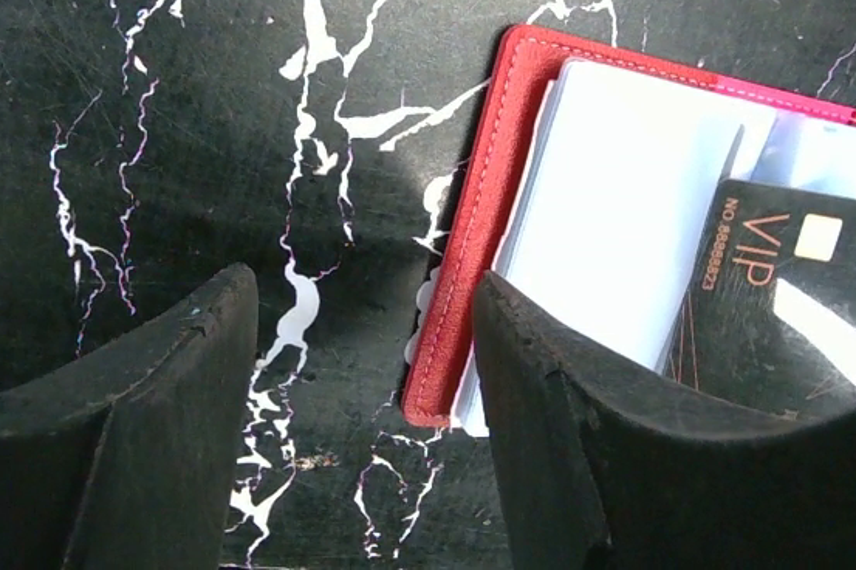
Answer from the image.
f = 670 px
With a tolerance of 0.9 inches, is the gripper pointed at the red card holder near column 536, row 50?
No
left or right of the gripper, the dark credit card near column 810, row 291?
The dark credit card near column 810, row 291 is positioned to the gripper's right.
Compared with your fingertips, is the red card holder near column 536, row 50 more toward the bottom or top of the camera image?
The red card holder near column 536, row 50 is closer to the top edge than the fingertips.
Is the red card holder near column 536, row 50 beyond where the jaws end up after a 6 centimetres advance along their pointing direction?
No
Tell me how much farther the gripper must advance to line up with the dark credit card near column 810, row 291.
The approach-axis offset between the TCP and the dark credit card near column 810, row 291 is 0.014 metres.
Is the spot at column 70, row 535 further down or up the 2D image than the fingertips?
The spot at column 70, row 535 is further down in the 2D image.
